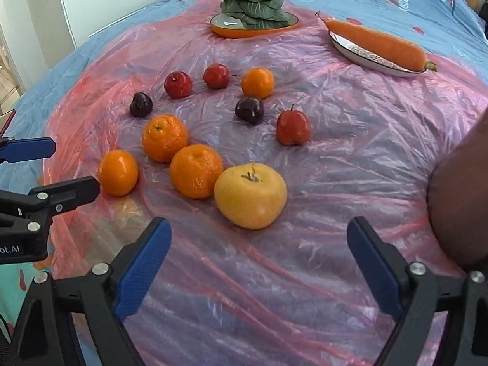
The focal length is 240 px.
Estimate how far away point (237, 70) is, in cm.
30.2
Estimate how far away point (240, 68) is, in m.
0.304
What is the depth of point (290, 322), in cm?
12.2
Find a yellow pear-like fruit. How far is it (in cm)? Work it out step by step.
Location: (249, 192)
Opposite edges: (218, 178), (281, 210)
Span in the image = sqrt((281 - 218)^2 + (210 - 178)^2) = 71 px
True span ≈ 5.1 cm
Distance = focal length * true span / span in the image = 240 * 5.1 / 71 = 17.2 cm
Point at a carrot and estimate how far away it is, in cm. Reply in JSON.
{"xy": [400, 52], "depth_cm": 31.7}
